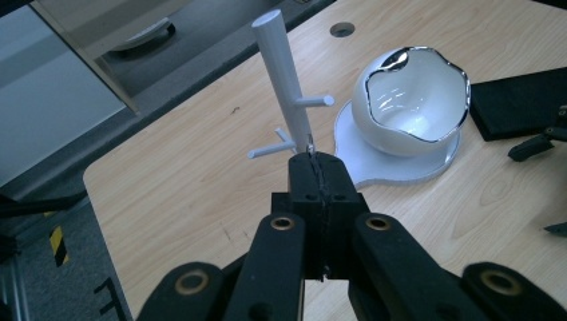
How much is the distance from the slab located at (519, 100) to the stand located at (284, 80)?
[1] 7.1 in
[2] 20.2 in
[3] 10.1 in
[4] 14.3 in
[4]

What's the range from the camera to the stand located at (284, 80)?
[1] 12.0 in
[2] 8.2 in
[2]

Measure the spot at (217, 14) to the bowl located at (411, 100), straight line.
[1] 22.8 in
[2] 69.4 in
[3] 121.0 in
[4] 39.8 in
[2]

Where along the depth axis is the slab located at (519, 100), counting from the camera?
[1] 2.3 in
[2] 8.1 in
[3] 4.3 in
[4] 15.2 in
[4]

Given the bowl located at (411, 100) and the spot at (95, 106), return the one farther from the camera.
[1] the bowl located at (411, 100)
[2] the spot at (95, 106)
[2]

